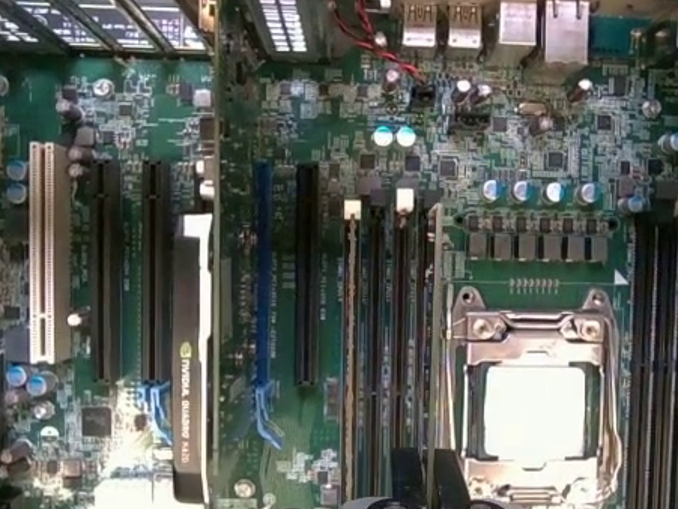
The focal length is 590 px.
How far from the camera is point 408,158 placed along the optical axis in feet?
0.813

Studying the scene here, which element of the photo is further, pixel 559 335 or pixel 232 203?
pixel 559 335

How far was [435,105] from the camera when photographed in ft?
0.813

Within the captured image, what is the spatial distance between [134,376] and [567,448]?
184mm

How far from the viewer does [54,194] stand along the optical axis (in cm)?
23.6

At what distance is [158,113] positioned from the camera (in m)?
0.250

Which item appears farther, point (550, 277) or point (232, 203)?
point (550, 277)

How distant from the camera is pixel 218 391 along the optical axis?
17.8cm

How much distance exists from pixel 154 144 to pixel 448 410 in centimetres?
16.4

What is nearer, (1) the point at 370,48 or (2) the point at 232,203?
(2) the point at 232,203

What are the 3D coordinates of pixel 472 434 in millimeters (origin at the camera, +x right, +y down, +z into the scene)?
(56, 76, 242)

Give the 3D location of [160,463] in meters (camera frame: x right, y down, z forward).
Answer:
(-0.075, 0.088, 0.248)

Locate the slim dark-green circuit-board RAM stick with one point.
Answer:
[429, 356]

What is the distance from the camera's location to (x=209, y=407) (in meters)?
0.179

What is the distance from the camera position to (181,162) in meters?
0.250

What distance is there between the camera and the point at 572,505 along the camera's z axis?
24.2cm

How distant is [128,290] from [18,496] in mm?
96

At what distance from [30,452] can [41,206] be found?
0.335 ft
